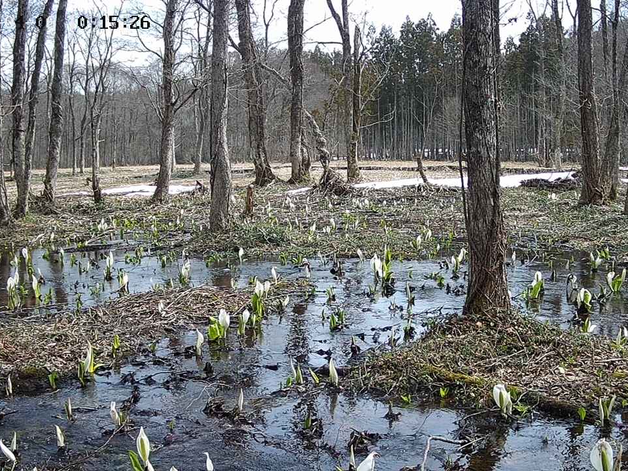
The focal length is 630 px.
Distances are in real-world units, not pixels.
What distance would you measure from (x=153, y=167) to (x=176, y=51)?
23103 mm

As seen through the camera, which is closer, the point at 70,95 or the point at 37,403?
the point at 37,403

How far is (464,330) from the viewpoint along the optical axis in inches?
215

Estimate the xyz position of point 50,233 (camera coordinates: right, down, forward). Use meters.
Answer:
(-5.56, -0.03, 13.59)

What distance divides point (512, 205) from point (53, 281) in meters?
12.0

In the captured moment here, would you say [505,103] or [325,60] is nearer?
[505,103]

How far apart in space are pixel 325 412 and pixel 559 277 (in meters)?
5.57

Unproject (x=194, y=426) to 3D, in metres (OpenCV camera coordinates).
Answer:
(-0.84, 1.35, 4.49)

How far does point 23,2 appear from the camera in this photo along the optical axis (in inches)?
621

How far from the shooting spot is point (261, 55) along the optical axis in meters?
27.4

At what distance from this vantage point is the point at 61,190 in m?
26.6

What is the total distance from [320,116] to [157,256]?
42.6 meters

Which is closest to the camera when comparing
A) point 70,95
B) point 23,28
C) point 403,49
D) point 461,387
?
point 461,387

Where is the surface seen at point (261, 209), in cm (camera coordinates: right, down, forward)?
(-137, -70, 1653)

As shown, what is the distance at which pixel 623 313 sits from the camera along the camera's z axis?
6869 millimetres

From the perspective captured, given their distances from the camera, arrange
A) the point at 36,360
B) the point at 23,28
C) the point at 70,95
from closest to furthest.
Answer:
the point at 36,360
the point at 23,28
the point at 70,95

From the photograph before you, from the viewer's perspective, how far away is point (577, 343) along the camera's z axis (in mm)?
5173

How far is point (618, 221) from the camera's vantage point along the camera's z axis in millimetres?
12717

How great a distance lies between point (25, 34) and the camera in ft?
50.1

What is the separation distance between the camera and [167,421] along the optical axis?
4588 mm

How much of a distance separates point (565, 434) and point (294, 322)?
140 inches

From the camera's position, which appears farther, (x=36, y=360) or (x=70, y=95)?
(x=70, y=95)

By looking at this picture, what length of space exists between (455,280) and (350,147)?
15.7m
